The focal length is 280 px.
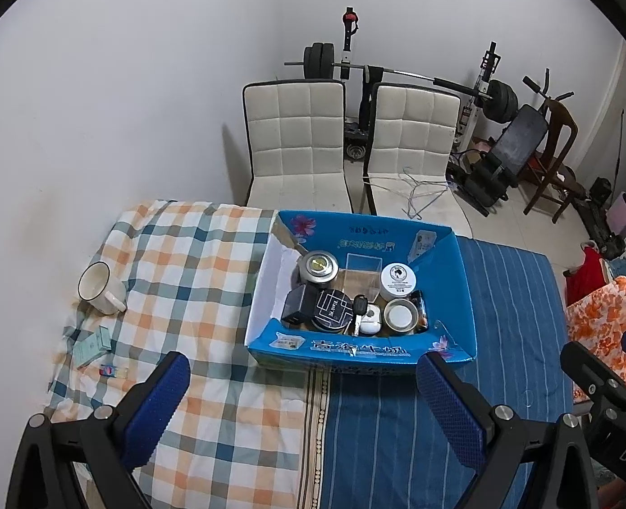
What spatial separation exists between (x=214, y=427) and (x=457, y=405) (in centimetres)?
43.6

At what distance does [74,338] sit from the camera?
423mm

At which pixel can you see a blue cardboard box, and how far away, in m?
(354,351), 0.380 m

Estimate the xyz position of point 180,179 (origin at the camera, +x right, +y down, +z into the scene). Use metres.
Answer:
(-0.458, -0.267, 0.858)

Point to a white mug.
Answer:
(99, 288)

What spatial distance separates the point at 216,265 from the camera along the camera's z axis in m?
0.552

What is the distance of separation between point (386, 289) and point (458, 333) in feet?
0.499

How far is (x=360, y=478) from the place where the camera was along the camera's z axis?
1.079ft

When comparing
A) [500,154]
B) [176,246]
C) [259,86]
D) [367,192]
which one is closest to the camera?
[176,246]

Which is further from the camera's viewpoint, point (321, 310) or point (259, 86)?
point (259, 86)

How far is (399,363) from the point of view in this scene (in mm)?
337

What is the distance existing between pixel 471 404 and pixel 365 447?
393 mm

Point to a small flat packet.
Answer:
[113,370]

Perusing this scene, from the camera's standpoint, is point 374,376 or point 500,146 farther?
point 500,146

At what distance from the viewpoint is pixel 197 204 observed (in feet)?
2.103

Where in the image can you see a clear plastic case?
(362, 277)

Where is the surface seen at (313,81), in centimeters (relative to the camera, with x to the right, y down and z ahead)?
(0.8, -66.5, 91.5)

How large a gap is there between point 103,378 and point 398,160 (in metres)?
1.287

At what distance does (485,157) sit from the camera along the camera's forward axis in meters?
1.533

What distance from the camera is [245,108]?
3.164 ft

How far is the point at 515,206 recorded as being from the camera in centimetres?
174.9

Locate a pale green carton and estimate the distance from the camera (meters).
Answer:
[95,347], 0.416 meters
